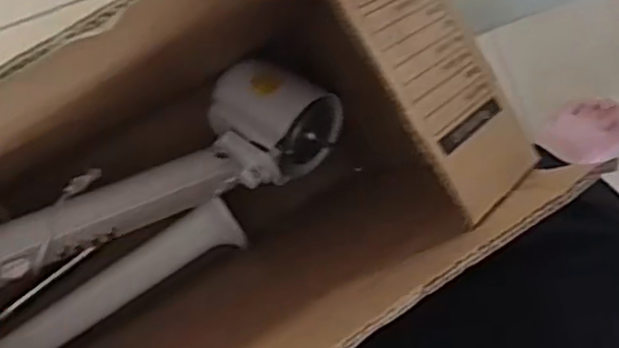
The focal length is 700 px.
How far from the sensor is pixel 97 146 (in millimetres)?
826

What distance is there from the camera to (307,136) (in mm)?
821

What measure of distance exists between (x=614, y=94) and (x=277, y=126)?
465 mm

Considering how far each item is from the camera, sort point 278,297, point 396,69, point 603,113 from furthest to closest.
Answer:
1. point 603,113
2. point 278,297
3. point 396,69

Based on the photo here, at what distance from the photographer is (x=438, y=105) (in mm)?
442

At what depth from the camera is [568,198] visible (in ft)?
1.281

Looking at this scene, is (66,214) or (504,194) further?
(66,214)

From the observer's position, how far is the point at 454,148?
43.7 centimetres

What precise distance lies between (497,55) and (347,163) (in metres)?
0.334

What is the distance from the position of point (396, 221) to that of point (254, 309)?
229 mm

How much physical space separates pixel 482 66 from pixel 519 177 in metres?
0.080

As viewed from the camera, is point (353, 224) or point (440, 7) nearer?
point (440, 7)

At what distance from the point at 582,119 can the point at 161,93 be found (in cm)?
57.6

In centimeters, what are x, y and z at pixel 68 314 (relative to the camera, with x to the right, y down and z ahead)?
(-28.9, 16.8, 82.0)

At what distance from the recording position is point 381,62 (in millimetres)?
423

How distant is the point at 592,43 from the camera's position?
94.9 centimetres

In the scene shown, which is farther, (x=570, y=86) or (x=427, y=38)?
(x=570, y=86)

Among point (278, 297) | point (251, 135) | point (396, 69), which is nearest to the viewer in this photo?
point (396, 69)

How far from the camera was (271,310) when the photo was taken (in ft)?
2.264

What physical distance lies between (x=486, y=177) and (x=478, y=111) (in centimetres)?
4.8

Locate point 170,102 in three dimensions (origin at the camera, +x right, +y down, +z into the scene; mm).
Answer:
(-170, -87, 851)

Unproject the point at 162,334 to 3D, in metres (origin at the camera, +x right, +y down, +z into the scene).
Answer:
(-0.154, 0.168, 0.721)

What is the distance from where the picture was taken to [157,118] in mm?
848
